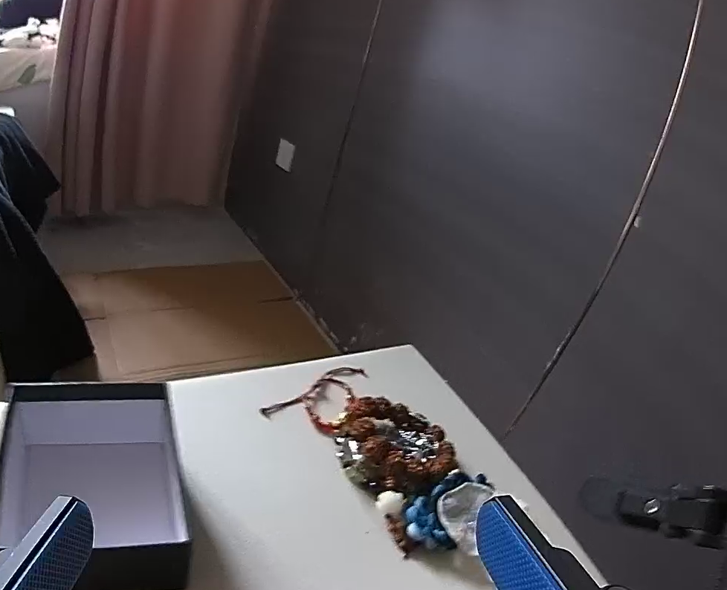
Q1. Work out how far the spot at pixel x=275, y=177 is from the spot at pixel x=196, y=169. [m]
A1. 0.348 meters.

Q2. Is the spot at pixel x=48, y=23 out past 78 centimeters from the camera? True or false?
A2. True.

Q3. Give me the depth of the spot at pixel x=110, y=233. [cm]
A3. 138.2 centimeters.

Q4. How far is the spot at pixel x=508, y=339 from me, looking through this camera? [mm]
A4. 783 millimeters.

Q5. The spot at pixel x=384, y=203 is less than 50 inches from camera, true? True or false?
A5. True.

